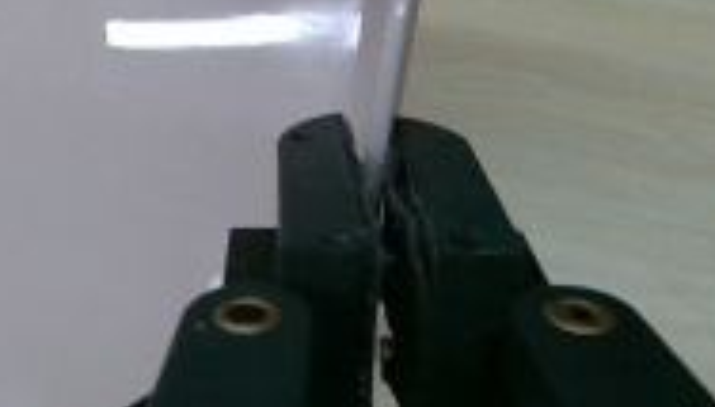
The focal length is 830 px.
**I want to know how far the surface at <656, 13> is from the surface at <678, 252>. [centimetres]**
Around 9.5 cm, point to point.

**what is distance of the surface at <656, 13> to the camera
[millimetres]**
About 311 mm from the camera.

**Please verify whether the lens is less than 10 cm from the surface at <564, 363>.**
Yes.

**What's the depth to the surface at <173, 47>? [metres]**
0.171 m, roughly.

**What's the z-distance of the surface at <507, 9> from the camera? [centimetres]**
Maybe 32.1 cm.

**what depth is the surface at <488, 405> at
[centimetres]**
Somewhere near 7.9 cm.

